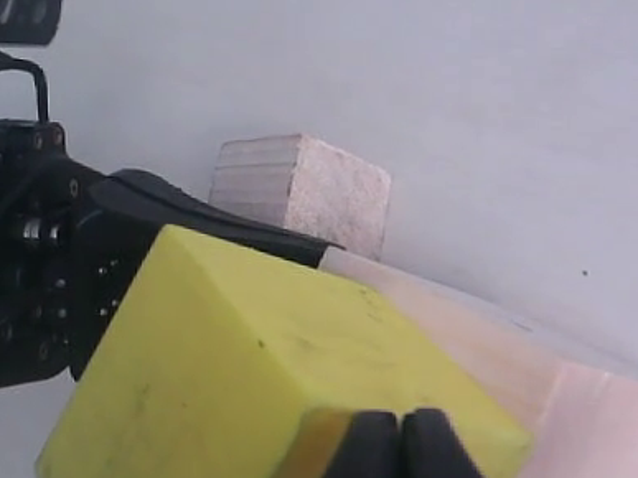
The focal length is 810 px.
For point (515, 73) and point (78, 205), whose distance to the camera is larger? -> point (515, 73)
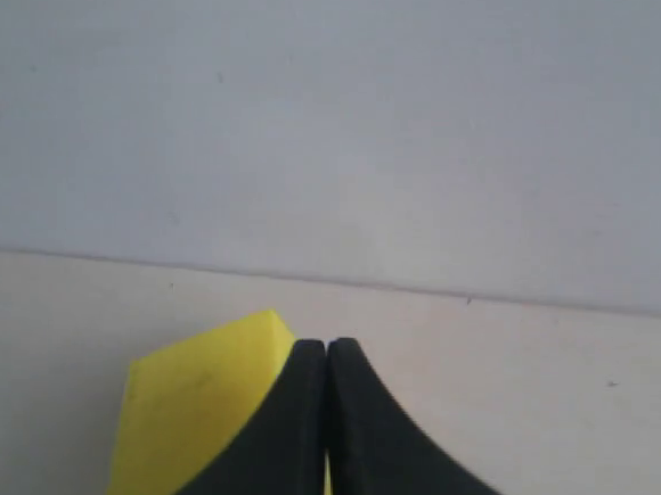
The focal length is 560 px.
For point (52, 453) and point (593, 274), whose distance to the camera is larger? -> point (52, 453)
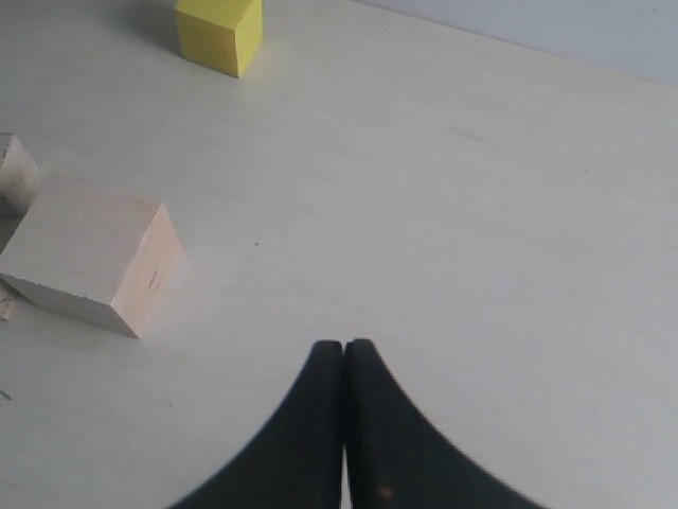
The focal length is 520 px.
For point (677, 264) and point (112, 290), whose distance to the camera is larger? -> point (677, 264)
